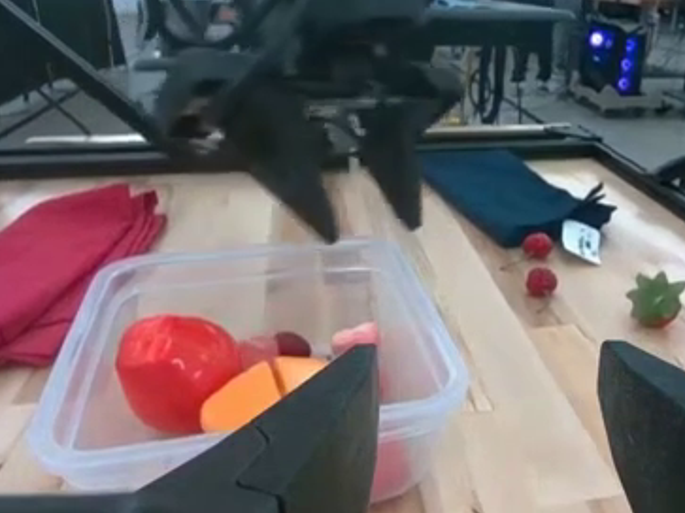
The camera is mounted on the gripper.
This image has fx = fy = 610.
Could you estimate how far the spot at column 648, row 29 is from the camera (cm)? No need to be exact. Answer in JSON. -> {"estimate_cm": 365}
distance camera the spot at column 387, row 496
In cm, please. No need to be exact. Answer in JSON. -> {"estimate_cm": 28}
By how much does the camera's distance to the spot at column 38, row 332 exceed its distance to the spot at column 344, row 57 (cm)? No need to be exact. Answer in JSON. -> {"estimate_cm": 9}
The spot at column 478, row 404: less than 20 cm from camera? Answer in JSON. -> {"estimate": false}
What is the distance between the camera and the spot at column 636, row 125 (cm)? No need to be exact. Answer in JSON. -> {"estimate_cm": 387}
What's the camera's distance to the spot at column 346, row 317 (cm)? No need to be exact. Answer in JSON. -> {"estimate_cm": 42}
